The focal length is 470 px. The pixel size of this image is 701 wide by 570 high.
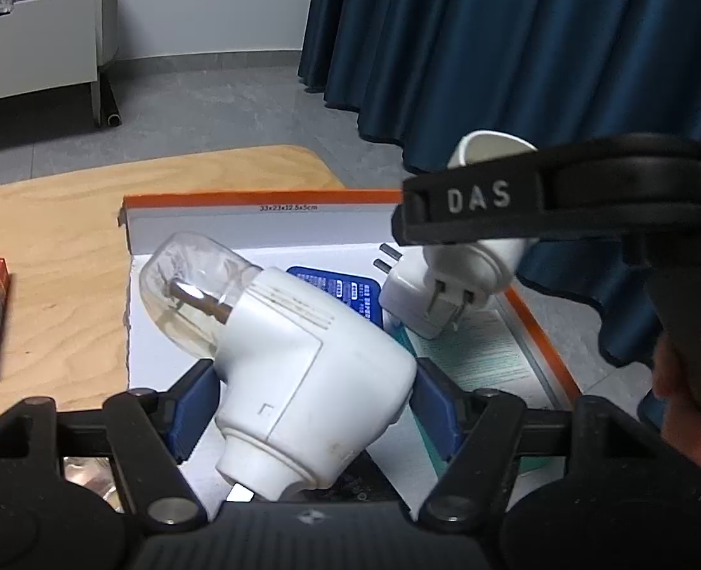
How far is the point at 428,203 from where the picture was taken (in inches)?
5.31

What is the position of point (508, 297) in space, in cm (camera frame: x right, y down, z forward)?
(9.8, 0.8, 28.2)

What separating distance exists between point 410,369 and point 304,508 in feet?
0.25

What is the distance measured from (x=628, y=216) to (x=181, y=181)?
0.37m

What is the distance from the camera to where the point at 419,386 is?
13.5 cm

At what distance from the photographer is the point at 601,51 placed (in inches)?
28.49

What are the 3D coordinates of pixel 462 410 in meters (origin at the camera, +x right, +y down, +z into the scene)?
(0.027, 0.030, 0.108)

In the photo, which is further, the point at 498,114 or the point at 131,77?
the point at 131,77

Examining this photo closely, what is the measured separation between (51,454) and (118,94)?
1.53m

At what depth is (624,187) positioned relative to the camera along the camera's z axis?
8.1 cm

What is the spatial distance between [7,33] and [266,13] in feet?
3.10

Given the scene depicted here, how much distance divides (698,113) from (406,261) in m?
0.76

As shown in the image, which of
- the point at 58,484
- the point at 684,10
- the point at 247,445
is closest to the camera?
the point at 58,484

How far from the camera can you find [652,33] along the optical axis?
60.1 cm

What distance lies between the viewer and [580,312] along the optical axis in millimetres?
974

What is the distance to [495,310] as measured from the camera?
0.29m

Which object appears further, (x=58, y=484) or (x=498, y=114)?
(x=498, y=114)

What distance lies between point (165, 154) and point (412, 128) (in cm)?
64.1

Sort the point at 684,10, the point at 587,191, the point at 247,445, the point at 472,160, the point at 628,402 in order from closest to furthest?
the point at 587,191
the point at 247,445
the point at 472,160
the point at 684,10
the point at 628,402

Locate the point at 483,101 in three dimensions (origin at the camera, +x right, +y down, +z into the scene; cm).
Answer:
(32.5, -43.7, 104.8)

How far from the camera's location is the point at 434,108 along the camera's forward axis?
1.11 m

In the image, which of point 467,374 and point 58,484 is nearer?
point 58,484

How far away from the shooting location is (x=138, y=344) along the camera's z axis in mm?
251
